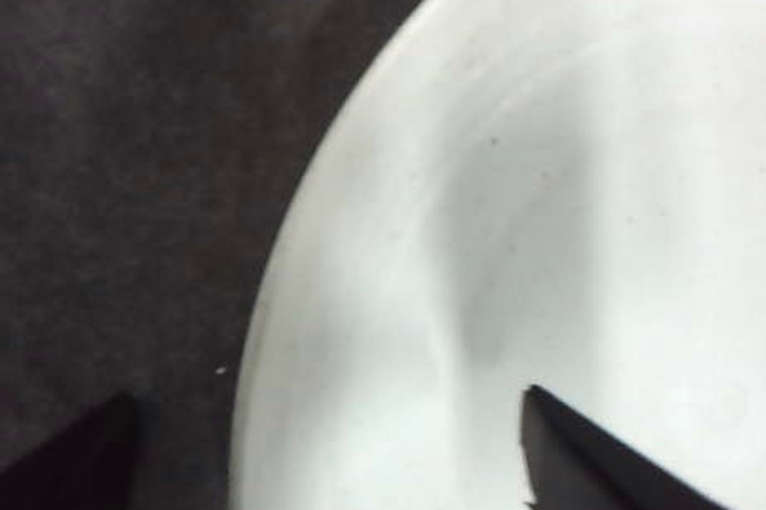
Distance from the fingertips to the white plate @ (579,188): 6 centimetres.
